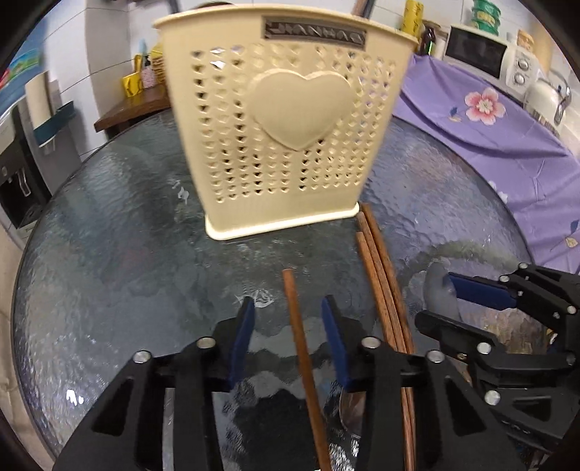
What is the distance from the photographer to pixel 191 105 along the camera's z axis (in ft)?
0.277

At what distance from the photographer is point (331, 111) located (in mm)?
107

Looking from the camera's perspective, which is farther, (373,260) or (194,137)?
(373,260)

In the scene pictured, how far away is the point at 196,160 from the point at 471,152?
2.479 feet

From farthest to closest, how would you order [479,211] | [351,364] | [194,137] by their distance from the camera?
[479,211]
[194,137]
[351,364]

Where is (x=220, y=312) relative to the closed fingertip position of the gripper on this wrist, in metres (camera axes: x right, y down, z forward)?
(-0.045, 0.010, 0.005)

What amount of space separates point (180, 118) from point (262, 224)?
0.333 ft

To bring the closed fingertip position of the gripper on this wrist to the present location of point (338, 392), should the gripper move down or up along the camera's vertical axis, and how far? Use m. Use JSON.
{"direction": "down", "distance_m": 0.053}

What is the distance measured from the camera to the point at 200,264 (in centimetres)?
15.6

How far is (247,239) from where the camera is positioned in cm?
17.3

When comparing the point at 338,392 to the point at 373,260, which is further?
the point at 373,260

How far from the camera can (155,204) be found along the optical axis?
0.637 ft

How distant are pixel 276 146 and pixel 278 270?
0.084m

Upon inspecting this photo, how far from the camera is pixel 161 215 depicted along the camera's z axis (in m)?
0.186

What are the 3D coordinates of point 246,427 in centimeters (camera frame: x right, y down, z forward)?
(-2.4, 10.3, 9.2)

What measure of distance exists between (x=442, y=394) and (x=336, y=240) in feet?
0.466

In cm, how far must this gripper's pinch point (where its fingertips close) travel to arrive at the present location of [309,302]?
1.9

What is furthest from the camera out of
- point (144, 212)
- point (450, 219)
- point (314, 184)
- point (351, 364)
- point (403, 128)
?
point (403, 128)

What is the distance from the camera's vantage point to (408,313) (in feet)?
0.461

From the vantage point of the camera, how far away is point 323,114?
10.8 cm

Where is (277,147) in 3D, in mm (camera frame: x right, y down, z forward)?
(-7, -55, 120)

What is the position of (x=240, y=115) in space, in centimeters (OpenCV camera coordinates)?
(-2.5, -6.5, 9.9)

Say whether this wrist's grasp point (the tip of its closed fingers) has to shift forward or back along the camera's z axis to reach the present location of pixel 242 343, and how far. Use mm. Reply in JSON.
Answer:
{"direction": "back", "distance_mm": 42}

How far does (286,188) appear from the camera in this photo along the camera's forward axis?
15.2 cm

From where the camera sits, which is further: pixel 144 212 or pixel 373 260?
pixel 144 212

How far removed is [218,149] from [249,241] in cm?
8.0

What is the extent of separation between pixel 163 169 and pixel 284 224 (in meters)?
0.180
